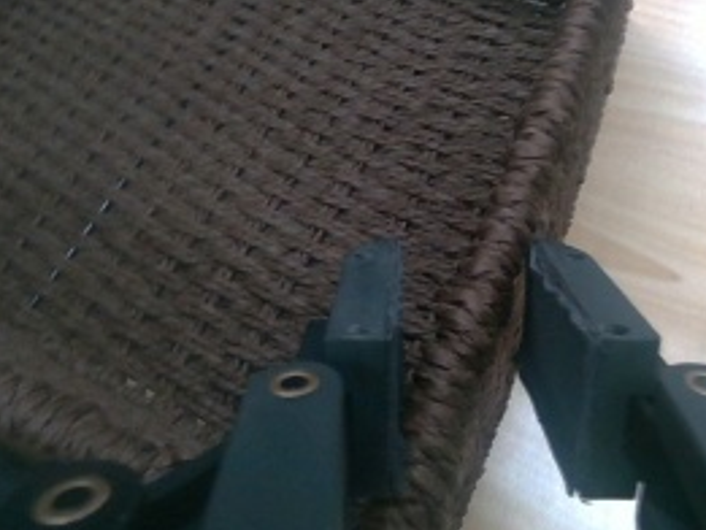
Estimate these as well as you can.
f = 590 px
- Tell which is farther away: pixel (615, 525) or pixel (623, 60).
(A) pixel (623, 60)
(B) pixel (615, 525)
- A
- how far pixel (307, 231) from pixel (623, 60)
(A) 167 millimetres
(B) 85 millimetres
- A
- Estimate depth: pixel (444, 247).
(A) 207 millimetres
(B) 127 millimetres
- A
